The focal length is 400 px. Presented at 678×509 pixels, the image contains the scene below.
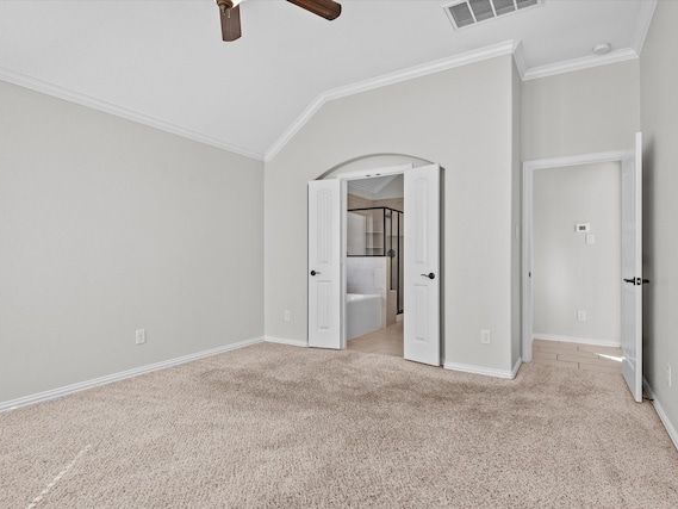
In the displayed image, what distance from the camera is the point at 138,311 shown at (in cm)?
358

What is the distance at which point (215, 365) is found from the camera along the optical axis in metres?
3.85

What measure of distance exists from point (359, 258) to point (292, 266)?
1.88 meters

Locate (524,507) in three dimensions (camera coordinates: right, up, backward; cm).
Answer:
(77, -104, -164)

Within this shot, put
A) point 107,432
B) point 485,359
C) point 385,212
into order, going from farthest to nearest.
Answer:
1. point 385,212
2. point 485,359
3. point 107,432

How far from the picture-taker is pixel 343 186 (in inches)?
177

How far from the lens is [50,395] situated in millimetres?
2964

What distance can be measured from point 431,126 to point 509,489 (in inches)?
120

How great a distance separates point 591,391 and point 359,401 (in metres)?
1.79

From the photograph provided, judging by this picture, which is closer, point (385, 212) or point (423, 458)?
point (423, 458)

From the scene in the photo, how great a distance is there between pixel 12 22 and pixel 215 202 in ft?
7.02

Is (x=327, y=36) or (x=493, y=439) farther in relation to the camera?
(x=327, y=36)

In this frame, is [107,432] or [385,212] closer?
[107,432]

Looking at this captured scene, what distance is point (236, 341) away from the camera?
455cm

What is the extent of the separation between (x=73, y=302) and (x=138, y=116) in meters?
1.66

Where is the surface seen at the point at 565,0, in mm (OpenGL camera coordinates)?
(1614, 1809, -2838)

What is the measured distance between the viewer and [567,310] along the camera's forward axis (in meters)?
4.87

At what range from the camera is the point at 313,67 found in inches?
152

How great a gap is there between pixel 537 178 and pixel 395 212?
2909 millimetres

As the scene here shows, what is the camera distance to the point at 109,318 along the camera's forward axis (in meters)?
3.35

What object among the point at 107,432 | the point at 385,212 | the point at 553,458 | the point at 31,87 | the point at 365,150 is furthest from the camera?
the point at 385,212

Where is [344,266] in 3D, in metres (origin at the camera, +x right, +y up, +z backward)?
(0.07, -0.13, -4.48)

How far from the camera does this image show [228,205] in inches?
176
